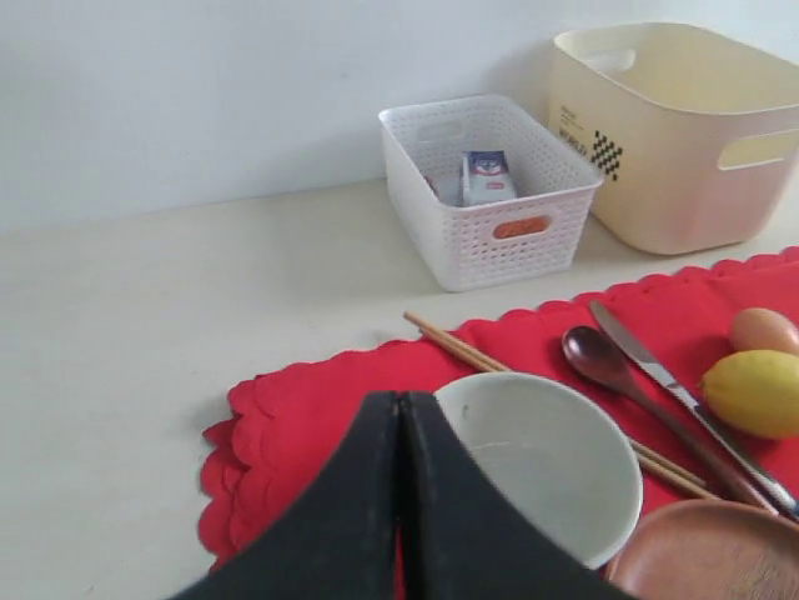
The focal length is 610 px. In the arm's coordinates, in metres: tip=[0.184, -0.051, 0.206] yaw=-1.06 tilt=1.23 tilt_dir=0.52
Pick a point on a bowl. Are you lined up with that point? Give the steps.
Bowl: at (562, 461)
Spot straight below the gripper: below the image
Error right in the image: about 0.095 m
Error up in the image: about 0.144 m
Image right, in the arm's axes = (cos(yaw), sin(yaw)) = (cos(-1.06), sin(-1.06)) = (0.489, -0.872)
Image up, in the arm's axes = (-sin(yaw), cos(yaw)) = (0.872, 0.489)
Move = error right * image right + error up * image up = 0.095 * (0.489, -0.872) + 0.144 * (0.872, 0.489) = (0.172, -0.012) m
Target = tip + move = (0.184, -0.051) + (0.172, -0.012) = (0.356, -0.063) m
Length of the move = sqrt(0.172^2 + (-0.012)^2) = 0.172 m
Lined up (within 0.02 m)? 0.172 >= 0.02, so no
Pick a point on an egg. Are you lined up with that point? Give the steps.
Egg: at (758, 328)
Spot straight below the gripper: below the image
Error right in the image: about 0.251 m
Error up in the image: about 0.242 m
Image right, in the arm's axes = (cos(yaw), sin(yaw)) = (cos(-1.06), sin(-1.06)) = (0.489, -0.872)
Image up, in the arm's axes = (-sin(yaw), cos(yaw)) = (0.872, 0.489)
Move = error right * image right + error up * image up = 0.251 * (0.489, -0.872) + 0.242 * (0.872, 0.489) = (0.334, -0.101) m
Target = tip + move = (0.184, -0.051) + (0.334, -0.101) = (0.518, -0.152) m
Length of the move = sqrt(0.334^2 + (-0.101)^2) = 0.349 m
Lined up (within 0.02 m)? 0.349 >= 0.02, so no
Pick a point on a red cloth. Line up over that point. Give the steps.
Red cloth: at (295, 411)
Spot straight below the gripper: below the image
Error right in the image: about -0.076 m
Error up in the image: about 0.192 m
Image right, in the arm's axes = (cos(yaw), sin(yaw)) = (cos(-1.06), sin(-1.06)) = (0.489, -0.872)
Image up, in the arm's axes = (-sin(yaw), cos(yaw)) = (0.872, 0.489)
Move = error right * image right + error up * image up = -0.076 * (0.489, -0.872) + 0.192 * (0.872, 0.489) = (0.130, 0.160) m
Target = tip + move = (0.184, -0.051) + (0.130, 0.160) = (0.314, 0.109) m
Length of the move = sqrt(0.130^2 + 0.160^2) = 0.206 m
Lined up to begin with (within 0.02 m)? 0.206 >= 0.02, so no
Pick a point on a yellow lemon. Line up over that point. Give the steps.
Yellow lemon: at (750, 388)
Spot straight below the gripper: below the image
Error right in the image: about 0.215 m
Error up in the image: about 0.180 m
Image right, in the arm's axes = (cos(yaw), sin(yaw)) = (cos(-1.06), sin(-1.06)) = (0.489, -0.872)
Image up, in the arm's axes = (-sin(yaw), cos(yaw)) = (0.872, 0.489)
Move = error right * image right + error up * image up = 0.215 * (0.489, -0.872) + 0.180 * (0.872, 0.489) = (0.262, -0.099) m
Target = tip + move = (0.184, -0.051) + (0.262, -0.099) = (0.446, -0.150) m
Length of the move = sqrt(0.262^2 + (-0.099)^2) = 0.280 m
Lined up to begin with (within 0.02 m)? 0.280 >= 0.02, so no
